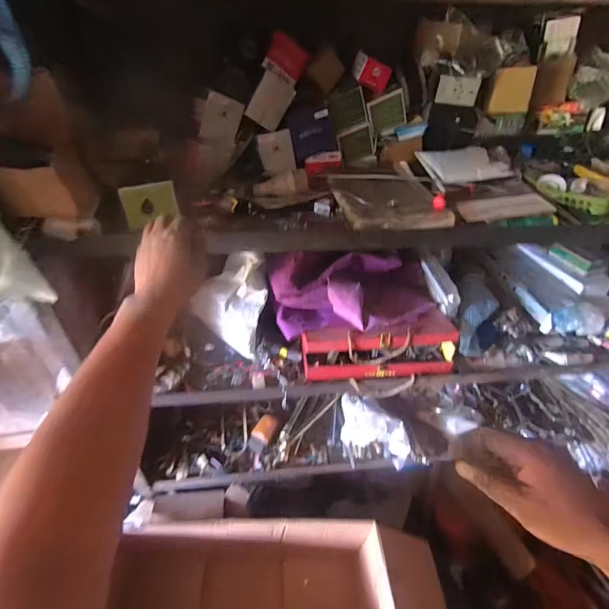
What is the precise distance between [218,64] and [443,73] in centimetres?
51.1

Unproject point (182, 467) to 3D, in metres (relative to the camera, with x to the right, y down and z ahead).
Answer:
(-0.357, 0.477, 1.050)

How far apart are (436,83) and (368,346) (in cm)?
59.5

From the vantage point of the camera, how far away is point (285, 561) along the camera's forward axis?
3.372ft

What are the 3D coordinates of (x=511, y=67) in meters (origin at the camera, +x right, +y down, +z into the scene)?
(0.425, -0.487, 0.735)

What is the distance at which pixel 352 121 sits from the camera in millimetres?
810

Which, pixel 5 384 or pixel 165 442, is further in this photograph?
pixel 5 384

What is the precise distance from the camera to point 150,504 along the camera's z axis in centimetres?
102.0

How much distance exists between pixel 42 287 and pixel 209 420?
680 millimetres

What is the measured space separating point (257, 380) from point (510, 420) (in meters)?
0.943

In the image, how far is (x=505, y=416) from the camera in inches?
49.06

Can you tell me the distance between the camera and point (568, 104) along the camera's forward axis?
819 millimetres

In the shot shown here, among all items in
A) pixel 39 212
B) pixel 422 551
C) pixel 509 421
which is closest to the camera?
pixel 39 212

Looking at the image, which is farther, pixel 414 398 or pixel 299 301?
pixel 414 398

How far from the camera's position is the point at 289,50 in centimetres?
77.5

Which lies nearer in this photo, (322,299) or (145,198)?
(145,198)

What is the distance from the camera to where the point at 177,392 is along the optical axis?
2.682 feet

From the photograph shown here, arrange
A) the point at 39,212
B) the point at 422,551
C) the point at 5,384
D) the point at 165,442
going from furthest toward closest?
the point at 5,384, the point at 165,442, the point at 422,551, the point at 39,212

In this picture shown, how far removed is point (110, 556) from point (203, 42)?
38.02 inches

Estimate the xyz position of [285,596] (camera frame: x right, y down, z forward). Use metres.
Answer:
(-0.052, 0.800, 0.983)

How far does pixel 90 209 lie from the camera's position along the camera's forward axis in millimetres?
588

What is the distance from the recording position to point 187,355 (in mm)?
840

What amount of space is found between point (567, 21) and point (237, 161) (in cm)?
73.3
